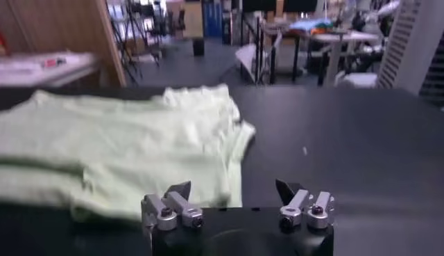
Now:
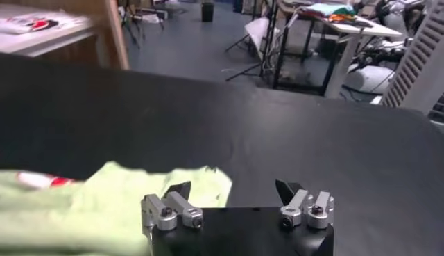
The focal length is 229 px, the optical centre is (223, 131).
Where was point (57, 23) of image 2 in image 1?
[64, 61]
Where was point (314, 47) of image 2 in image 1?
[303, 66]
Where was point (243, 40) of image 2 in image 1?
[235, 66]
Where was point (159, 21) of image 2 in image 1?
[154, 59]
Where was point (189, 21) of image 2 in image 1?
[182, 56]
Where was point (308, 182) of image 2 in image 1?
[305, 145]
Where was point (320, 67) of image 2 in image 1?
[311, 82]
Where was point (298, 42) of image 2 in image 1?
[287, 63]
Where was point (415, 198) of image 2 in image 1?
[404, 147]
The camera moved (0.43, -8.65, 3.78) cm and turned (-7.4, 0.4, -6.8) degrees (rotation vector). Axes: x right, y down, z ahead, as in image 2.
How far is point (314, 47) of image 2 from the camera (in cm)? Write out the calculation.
Same point in image 1: (303, 66)
Lens distortion: small
With the camera's turn undone = (303, 66) rotated by (7.4, -0.4, 6.8) degrees = (314, 43)
Shift in y = 43 - 47 = -4 px, too small to triangulate
Depth ≈ 359.0 cm
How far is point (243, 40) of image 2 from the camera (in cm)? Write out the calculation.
Same point in image 1: (235, 66)
Lens distortion: small
With the camera's turn undone = (235, 66) rotated by (7.4, -0.4, 6.8) degrees = (244, 35)
Shift in y = 35 - 40 = -5 px, too small to triangulate
Depth ≈ 355.3 cm
